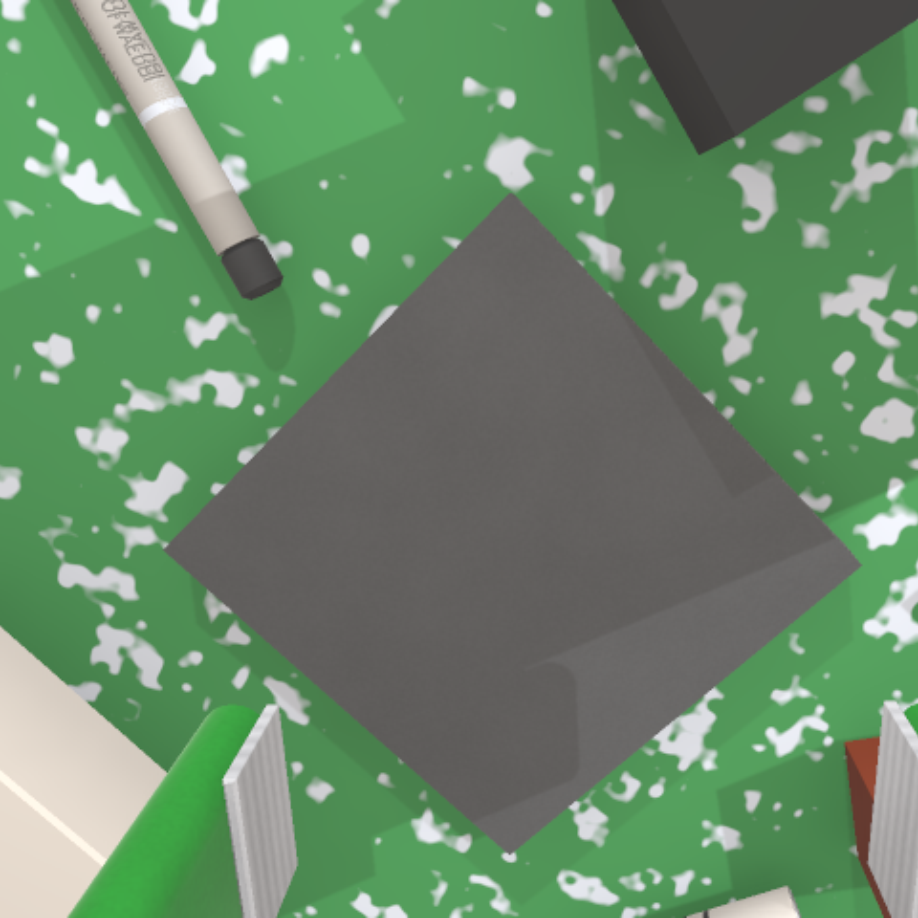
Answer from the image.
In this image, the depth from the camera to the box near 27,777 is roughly 0.15 m.
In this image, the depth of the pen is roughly 0.14 m.
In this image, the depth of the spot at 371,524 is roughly 0.16 m.
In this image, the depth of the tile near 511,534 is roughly 0.16 m.
